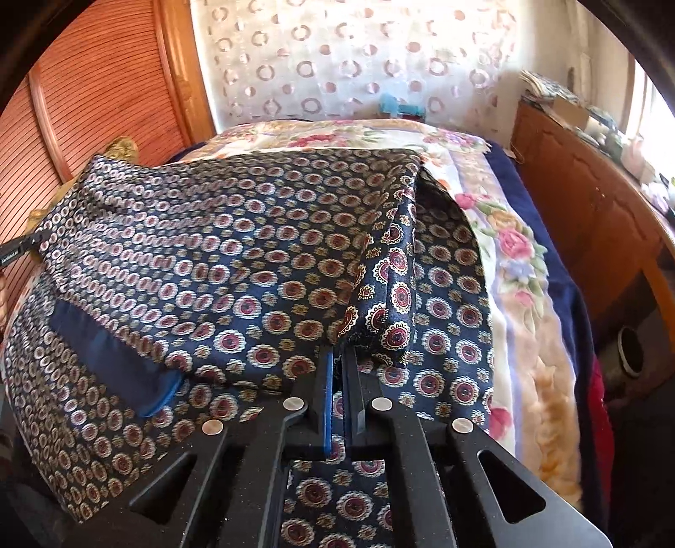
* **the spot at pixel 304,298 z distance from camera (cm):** 16.7
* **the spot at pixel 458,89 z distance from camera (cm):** 138.0
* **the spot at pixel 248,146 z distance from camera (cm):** 108.5
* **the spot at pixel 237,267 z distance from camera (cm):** 18.7
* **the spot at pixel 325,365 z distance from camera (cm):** 9.9
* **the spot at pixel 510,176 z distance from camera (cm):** 85.2
